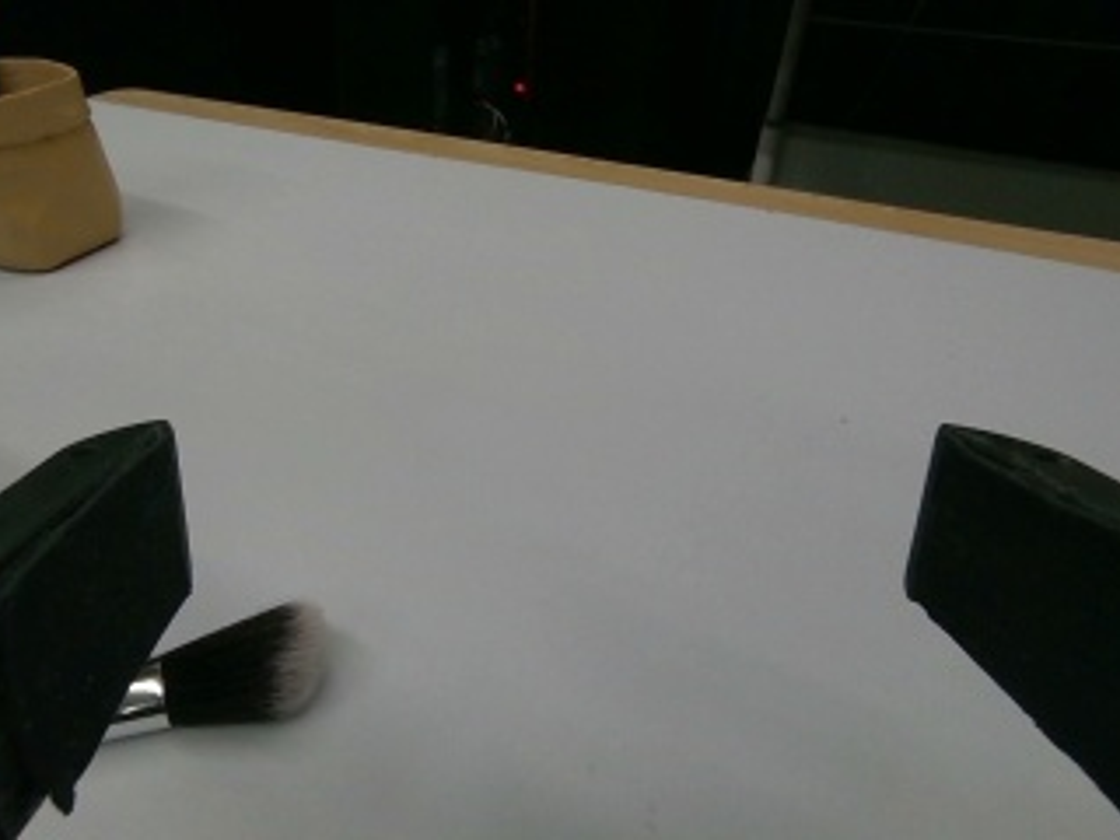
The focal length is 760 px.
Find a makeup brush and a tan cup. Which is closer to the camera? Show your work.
Makeup brush: at (239, 677), depth ≈ 16.2 cm
Tan cup: at (12, 166), depth ≈ 32.2 cm
Depths: 16.2 < 32.2
Closer: makeup brush
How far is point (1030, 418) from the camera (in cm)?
25.3
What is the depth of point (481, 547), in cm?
20.8
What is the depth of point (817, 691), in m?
0.173
